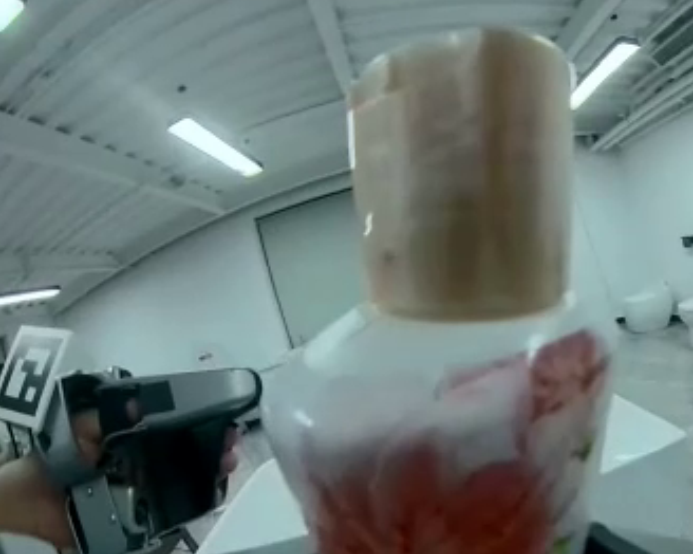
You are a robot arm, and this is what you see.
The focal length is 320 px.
**Question:** From the camera, how far is pixel <248, 273>? Use m. Number only.
**Answer:** 4.80

**Question:** Work out how far pixel <685, 140> is from the camera's viewpoint. Use m. Number only.
**Answer:** 2.31

**Question:** Say which is more distant from the camera: pixel <267, 464> or pixel <315, 163>.
**Answer:** pixel <315, 163>

**Question:** So how far away from us is pixel <590, 246> in this picture? Use m. Number only.
**Answer:** 3.71

**Question:** Depth of pixel <339, 144> from the viewer? Use m. Number only.
**Answer:** 4.23

